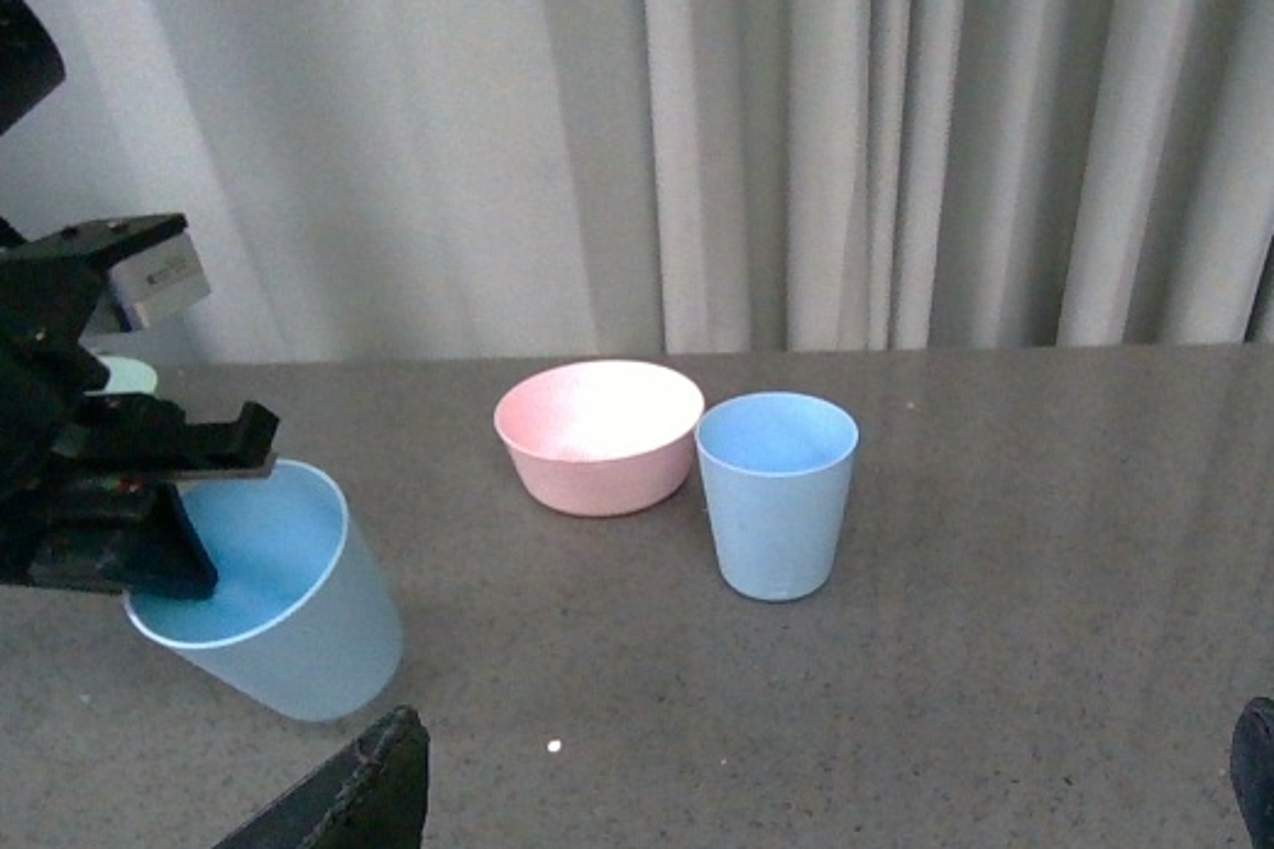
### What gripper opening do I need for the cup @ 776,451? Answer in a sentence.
It measures about 2.5 inches.

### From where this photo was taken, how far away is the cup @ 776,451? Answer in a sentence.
I'd estimate 19.7 inches.

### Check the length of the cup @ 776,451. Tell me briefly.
Best guess, 4.1 inches.

